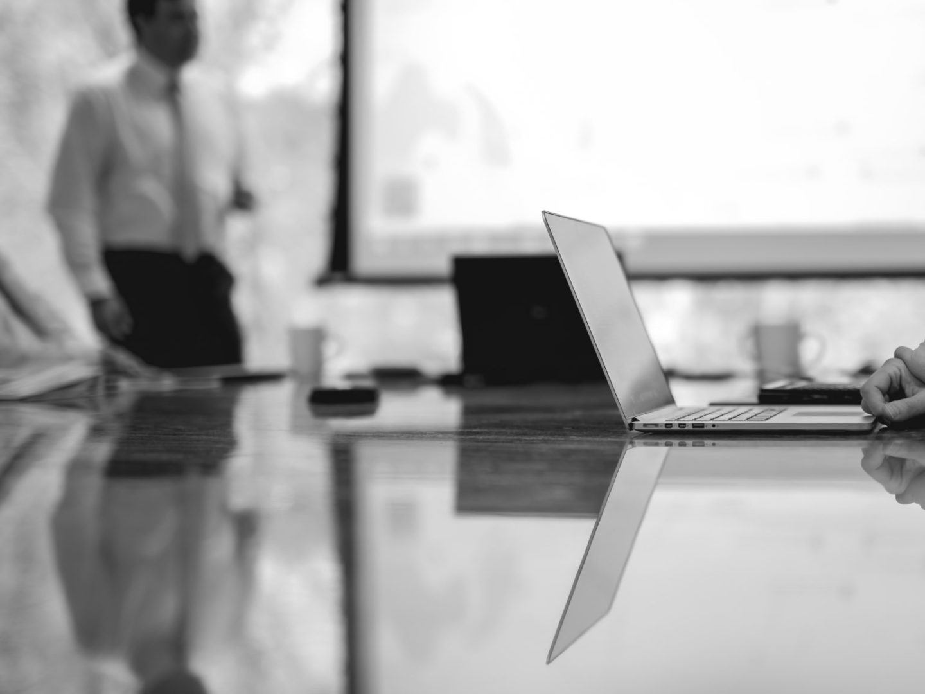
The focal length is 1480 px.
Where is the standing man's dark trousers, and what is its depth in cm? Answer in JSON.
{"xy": [176, 308], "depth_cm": 373.3}
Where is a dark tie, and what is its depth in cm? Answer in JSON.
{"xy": [183, 180], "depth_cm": 378.8}
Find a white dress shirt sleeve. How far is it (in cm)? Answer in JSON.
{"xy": [81, 193], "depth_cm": 368.0}
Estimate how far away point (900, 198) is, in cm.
364.1
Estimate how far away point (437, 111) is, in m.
3.822
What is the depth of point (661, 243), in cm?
370.1
